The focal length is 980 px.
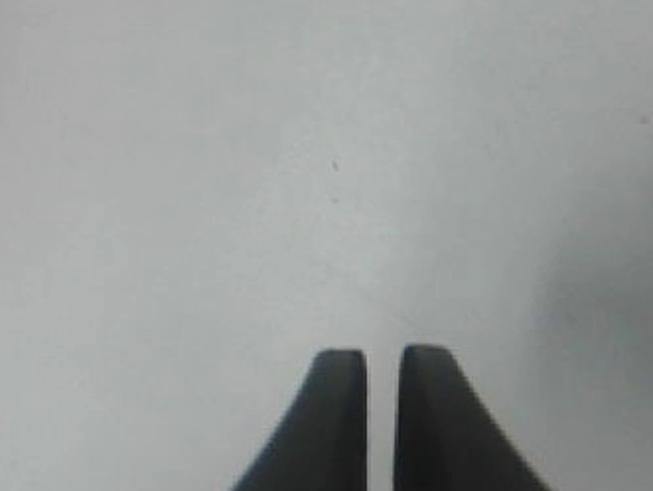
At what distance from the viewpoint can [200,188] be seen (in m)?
0.214

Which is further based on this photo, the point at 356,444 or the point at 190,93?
the point at 190,93

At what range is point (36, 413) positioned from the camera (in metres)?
0.228

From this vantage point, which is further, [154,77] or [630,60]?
[154,77]

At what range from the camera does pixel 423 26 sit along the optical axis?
0.199 meters

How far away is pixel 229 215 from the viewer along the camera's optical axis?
0.697ft

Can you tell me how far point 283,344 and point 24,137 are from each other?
0.245 ft

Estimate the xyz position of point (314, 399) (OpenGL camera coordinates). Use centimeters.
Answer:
(-0.1, -1.6, -10.4)

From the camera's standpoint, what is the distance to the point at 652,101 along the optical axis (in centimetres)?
18.8

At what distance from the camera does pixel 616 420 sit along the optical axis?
195 millimetres

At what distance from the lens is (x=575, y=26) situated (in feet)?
0.626

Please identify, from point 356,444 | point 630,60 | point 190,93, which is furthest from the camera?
point 190,93

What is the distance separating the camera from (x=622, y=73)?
0.621 ft

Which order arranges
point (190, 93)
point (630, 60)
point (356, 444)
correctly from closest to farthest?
point (356, 444) → point (630, 60) → point (190, 93)

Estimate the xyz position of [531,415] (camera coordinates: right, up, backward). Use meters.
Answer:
(0.041, -0.034, -0.199)

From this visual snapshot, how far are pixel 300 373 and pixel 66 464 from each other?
5.8 centimetres

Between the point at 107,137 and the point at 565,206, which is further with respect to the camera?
the point at 107,137

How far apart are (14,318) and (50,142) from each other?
4.0 cm

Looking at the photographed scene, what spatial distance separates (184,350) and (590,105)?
3.94 inches

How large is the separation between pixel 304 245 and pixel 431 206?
0.093 ft

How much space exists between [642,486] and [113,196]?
0.410ft

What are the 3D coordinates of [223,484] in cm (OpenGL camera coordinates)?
(-2.2, -5.1, -21.7)

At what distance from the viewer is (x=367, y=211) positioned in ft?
0.671
